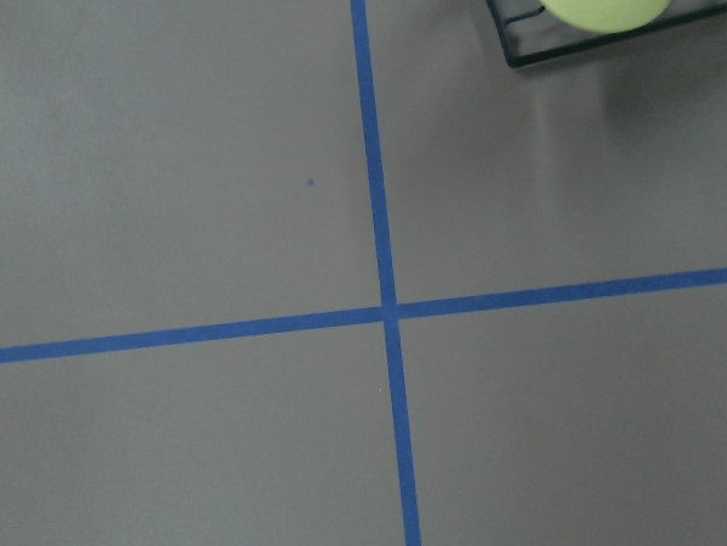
From where this photo was taken, how far away is the spot at x=290, y=218?
38.2 cm
The spot at x=56, y=15: less than 20 cm from camera?
Nope
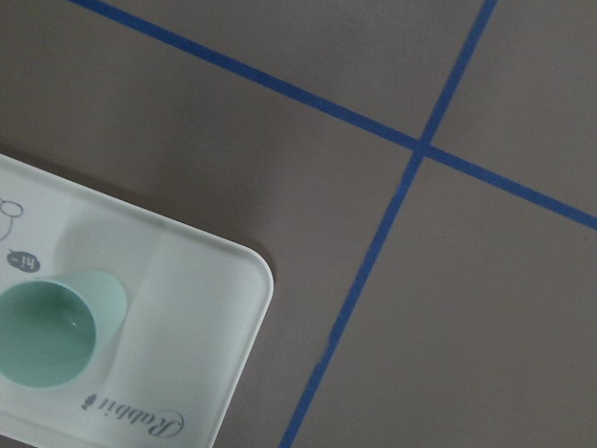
From where this photo was taken, how far away is the spot at x=253, y=46?
36.3 cm
The spot at x=37, y=246: less than 52 cm from camera?
Yep
